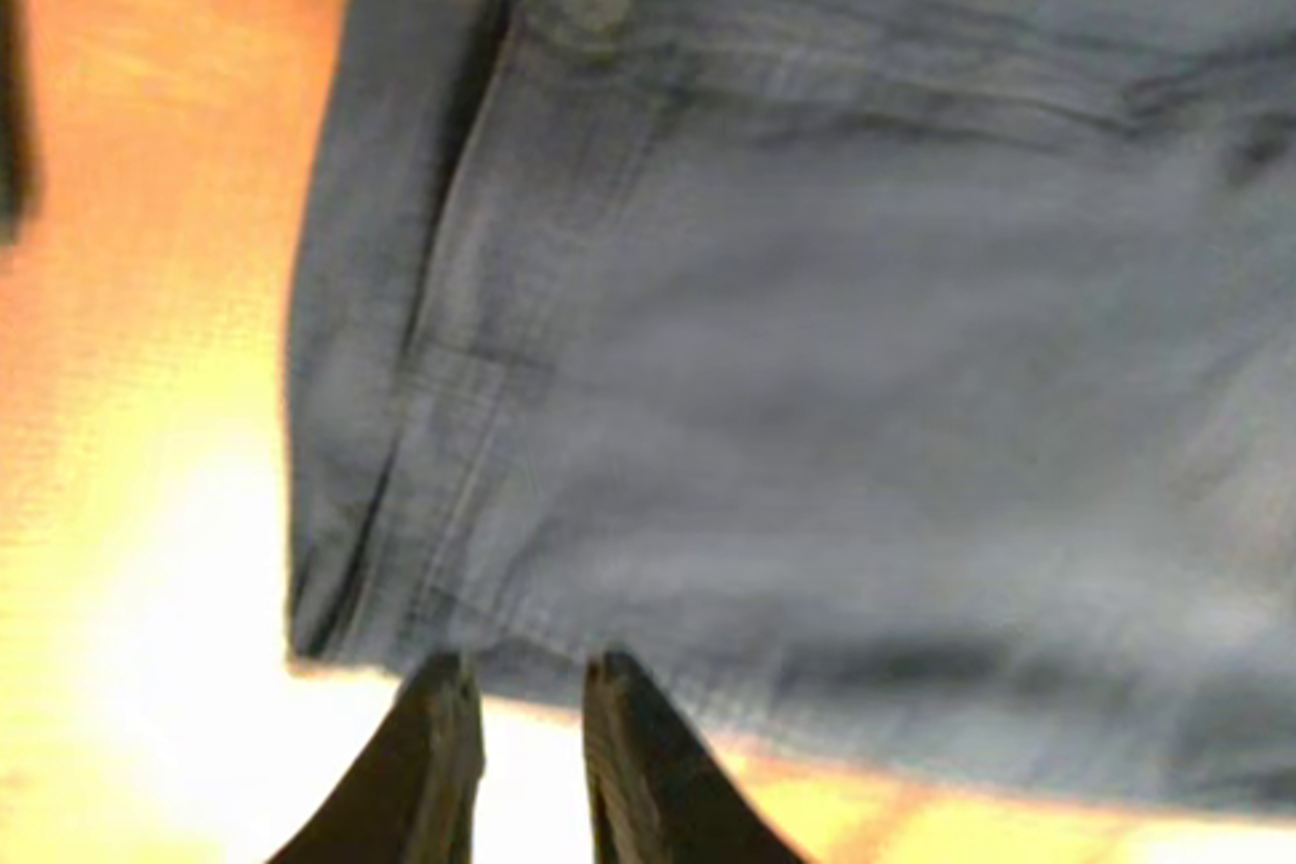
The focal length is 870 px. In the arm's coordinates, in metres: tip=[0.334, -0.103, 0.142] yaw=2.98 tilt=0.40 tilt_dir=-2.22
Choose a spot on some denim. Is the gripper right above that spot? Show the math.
Denim: at (873, 334)
Spot straight below the gripper: (423, 449)
Gap right in the picture ≈ 0.133 m
Gap up in the picture ≈ 0.033 m
Picture right, in the arm's axes = (cos(yaw), sin(yaw)) = (cos(2.98), sin(2.98)) = (-0.987, 0.161)
Picture up, in the arm's axes = (-sin(yaw), cos(yaw)) = (-0.161, -0.987)
Move = gap right × picture right + gap up × picture up = 0.133 × (-0.987, 0.161) + 0.033 × (-0.161, -0.987) = (-0.137, -0.011) m
New position = tip + move = (0.334, -0.103) + (-0.137, -0.011) = (0.197, -0.114) m
Length of the move = √((-0.137)² + (-0.011)²) = 0.137 m
Lined up (within 0.02 m)? 0.137 ≥ 0.02, so no
